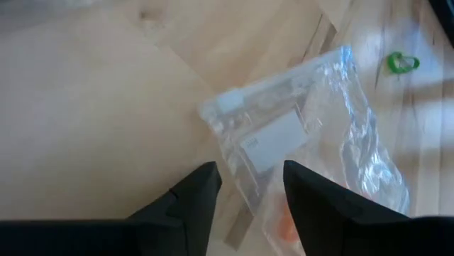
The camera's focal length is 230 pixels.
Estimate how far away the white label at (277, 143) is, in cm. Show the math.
True span ≈ 2.0 cm
Endpoints: (266, 125), (285, 156)
Span in the image = sqrt((285 - 266)^2 + (156 - 125)^2) = 36 px
Depth = focal length * true span / span in the image = 230 * 2.0 / 36 = 12.8 cm
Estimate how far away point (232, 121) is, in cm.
11.4
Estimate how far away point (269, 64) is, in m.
0.14
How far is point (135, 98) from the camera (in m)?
0.09
